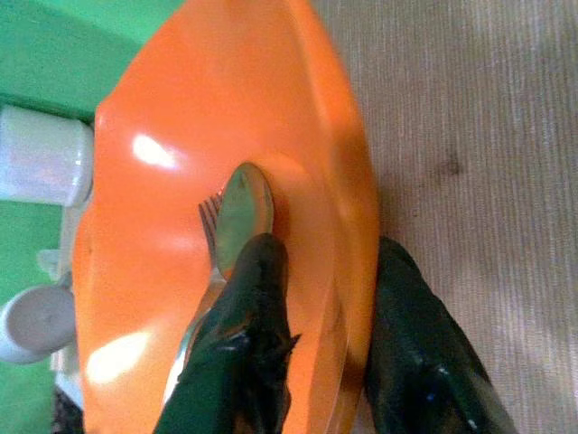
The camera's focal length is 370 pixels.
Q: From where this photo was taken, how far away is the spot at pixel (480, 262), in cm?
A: 10.8 cm or so.
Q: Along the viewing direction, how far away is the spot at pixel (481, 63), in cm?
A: 11.4 cm.
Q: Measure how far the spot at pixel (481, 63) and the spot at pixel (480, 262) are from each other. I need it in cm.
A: I'd say 6.1 cm.
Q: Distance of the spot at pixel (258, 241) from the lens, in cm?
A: 8.7 cm from the camera.
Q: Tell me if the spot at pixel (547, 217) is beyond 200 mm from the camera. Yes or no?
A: no
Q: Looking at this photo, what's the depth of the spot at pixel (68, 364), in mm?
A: Around 473 mm.
